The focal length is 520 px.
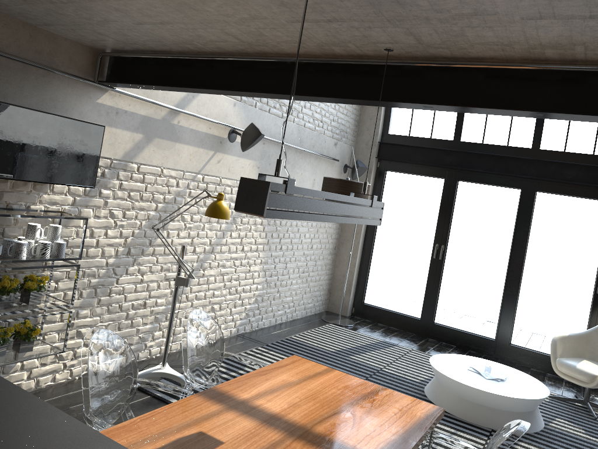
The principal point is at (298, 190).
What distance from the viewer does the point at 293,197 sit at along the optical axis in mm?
1802

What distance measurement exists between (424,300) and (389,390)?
463 centimetres

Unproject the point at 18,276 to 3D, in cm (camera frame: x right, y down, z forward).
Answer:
(-186, 57, 343)

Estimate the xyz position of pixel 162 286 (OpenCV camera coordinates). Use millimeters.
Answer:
(-1230, 859, 4663)

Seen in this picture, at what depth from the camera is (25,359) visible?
3.26 m

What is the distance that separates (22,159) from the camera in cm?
296

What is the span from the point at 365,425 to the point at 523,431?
662mm

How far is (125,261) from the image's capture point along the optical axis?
4238 millimetres

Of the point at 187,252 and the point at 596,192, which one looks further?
the point at 596,192

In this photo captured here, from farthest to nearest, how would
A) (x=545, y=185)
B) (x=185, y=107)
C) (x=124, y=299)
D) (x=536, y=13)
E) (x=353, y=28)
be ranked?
(x=545, y=185) > (x=185, y=107) > (x=124, y=299) > (x=353, y=28) > (x=536, y=13)

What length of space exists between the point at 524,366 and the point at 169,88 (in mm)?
5687

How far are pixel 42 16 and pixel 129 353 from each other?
1.99 m

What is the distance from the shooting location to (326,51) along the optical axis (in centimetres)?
273

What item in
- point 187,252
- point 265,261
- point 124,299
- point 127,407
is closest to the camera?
point 127,407

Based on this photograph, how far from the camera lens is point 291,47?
9.10ft

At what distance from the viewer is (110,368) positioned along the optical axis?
2360 millimetres

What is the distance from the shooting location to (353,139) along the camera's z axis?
772 cm

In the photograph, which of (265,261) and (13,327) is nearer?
(13,327)

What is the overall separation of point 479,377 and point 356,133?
4.07 metres

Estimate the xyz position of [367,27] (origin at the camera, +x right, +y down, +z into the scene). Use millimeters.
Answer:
(297, -708, 2237)

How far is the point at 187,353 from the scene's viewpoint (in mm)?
2805

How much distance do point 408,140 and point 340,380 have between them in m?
5.22

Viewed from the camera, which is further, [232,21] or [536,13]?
[232,21]
